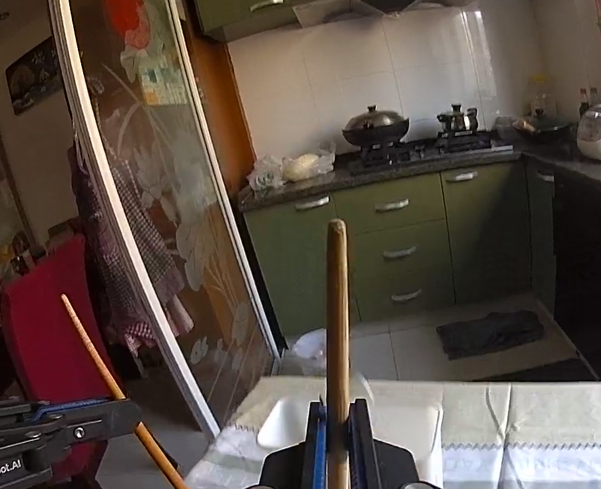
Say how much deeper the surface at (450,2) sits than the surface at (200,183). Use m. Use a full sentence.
In this image, the surface at (450,2) is behind the surface at (200,183) by roughly 0.30 m.
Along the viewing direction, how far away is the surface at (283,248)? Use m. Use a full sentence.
From the lens, the surface at (283,248) is about 1.85 m away.
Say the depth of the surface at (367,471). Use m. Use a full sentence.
From the lens, the surface at (367,471) is about 0.08 m away.
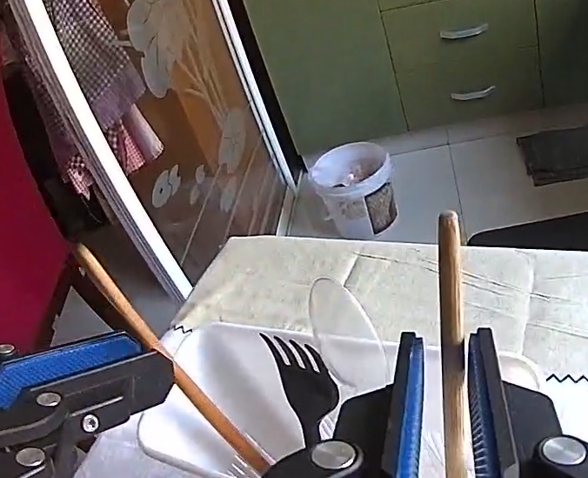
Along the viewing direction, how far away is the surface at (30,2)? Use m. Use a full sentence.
From the lens, the surface at (30,2) is about 0.69 m away.
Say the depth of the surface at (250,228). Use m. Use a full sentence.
From the lens, the surface at (250,228) is about 1.47 m away.
